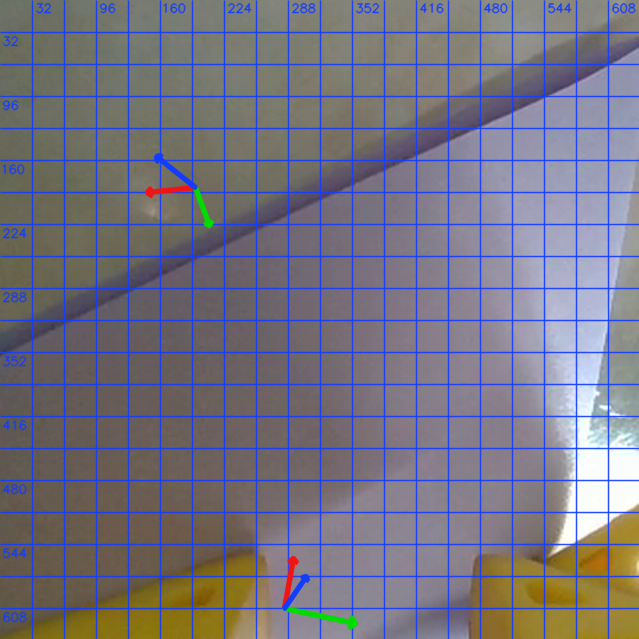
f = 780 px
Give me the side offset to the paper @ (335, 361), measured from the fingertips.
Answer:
0.4 cm left
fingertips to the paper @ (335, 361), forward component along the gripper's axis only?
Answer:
0.7 cm
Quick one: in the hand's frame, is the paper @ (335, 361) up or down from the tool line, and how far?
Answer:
2.8 cm up
